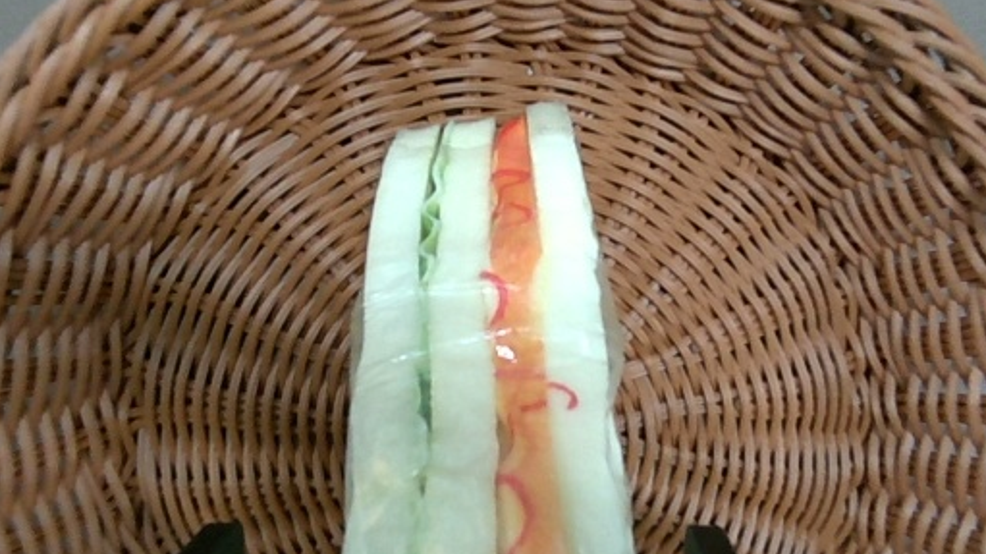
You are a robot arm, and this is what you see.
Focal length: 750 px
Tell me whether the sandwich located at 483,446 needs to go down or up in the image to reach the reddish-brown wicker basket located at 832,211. up
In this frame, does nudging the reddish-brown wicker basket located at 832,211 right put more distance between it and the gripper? yes
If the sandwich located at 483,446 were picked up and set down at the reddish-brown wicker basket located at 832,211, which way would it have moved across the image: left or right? right
